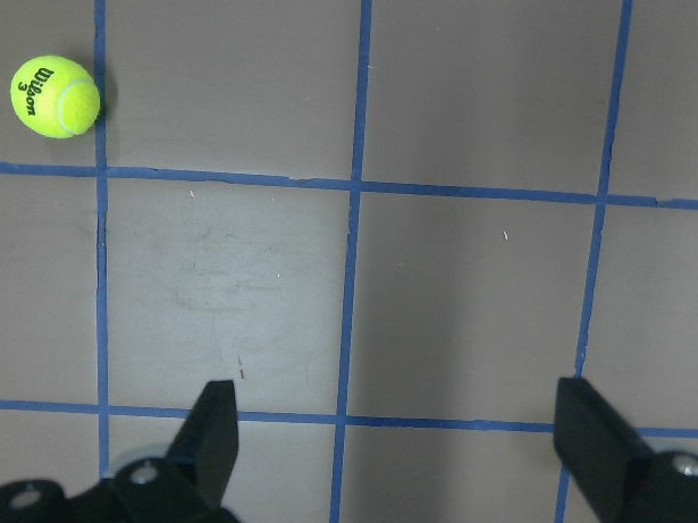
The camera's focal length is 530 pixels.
> Given the spot at pixel column 636, row 455 and the spot at pixel column 417, row 345, return the one closer to the camera.
spot at pixel column 636, row 455
> What is the depth value of the spot at pixel column 161, row 128 (centimetres)? Digits only.
48.9
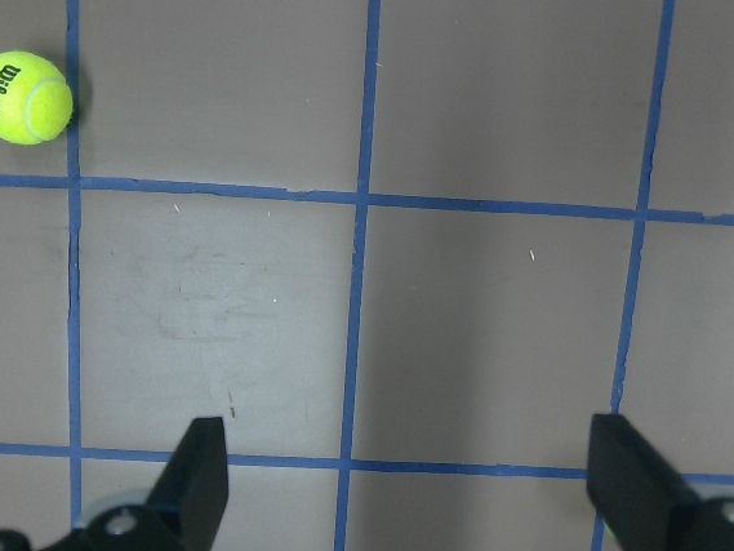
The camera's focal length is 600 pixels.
> Given the spot at pixel column 592, row 487 and the spot at pixel column 663, row 186, return the one closer to the camera.
spot at pixel column 592, row 487
> What is the depth value of the spot at pixel column 582, row 293 (centimetres)? Digits only.
52.1
